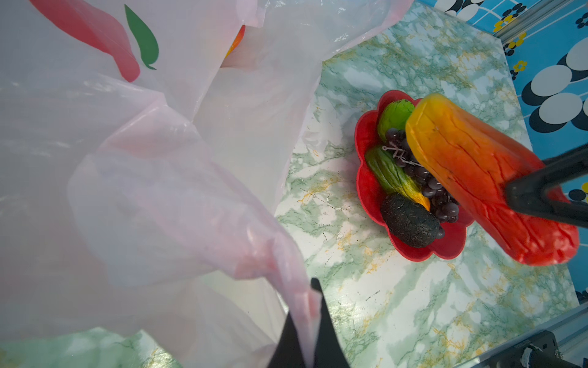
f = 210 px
> You're looking through the wrist camera. How would you move to aim straight at the long red-yellow mango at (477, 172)? No need to be exact.
right: 4 in and up: 1 in
> Aligning with the green kiwi. Lateral correction? Vertical correction? No need to be exact.
right: 5 in and up: 1 in
> How far to go forward till I'm level with the long red-yellow mango? No need to be exact.
roughly 2 in
